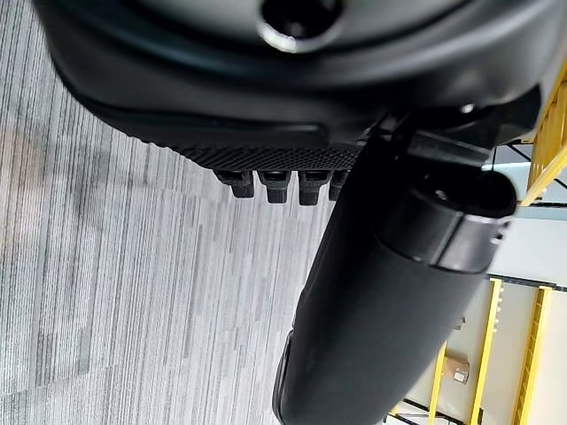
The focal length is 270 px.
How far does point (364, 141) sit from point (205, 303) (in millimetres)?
931

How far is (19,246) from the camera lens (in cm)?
48.4

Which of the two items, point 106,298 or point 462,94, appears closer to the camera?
point 462,94

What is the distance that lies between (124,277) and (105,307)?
2.96 inches

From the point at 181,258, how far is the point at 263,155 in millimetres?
770

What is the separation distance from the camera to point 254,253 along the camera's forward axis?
107.0 cm

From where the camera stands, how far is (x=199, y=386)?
3.041 ft

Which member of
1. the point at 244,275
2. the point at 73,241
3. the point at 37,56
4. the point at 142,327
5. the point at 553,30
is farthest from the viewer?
the point at 244,275

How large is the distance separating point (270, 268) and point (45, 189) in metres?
0.816

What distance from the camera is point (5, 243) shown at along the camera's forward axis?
46.7 cm

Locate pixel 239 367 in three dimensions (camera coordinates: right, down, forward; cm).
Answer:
(-24.2, 59.4, 110.7)

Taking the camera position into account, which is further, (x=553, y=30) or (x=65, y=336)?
(x=65, y=336)

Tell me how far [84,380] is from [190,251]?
37.6 cm

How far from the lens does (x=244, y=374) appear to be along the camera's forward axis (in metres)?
1.146

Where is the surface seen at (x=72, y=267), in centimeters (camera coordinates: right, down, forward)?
(-47.2, 9.2, 55.7)

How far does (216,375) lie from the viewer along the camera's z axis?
0.994m

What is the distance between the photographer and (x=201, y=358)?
910 millimetres

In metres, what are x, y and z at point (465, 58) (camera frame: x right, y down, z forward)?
(0.026, -0.026, 0.042)

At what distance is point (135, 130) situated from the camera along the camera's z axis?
65 millimetres

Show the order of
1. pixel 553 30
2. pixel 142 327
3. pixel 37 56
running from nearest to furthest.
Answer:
pixel 553 30, pixel 37 56, pixel 142 327

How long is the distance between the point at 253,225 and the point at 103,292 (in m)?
0.527

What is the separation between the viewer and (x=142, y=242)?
2.207ft

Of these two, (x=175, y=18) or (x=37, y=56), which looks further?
(x=37, y=56)
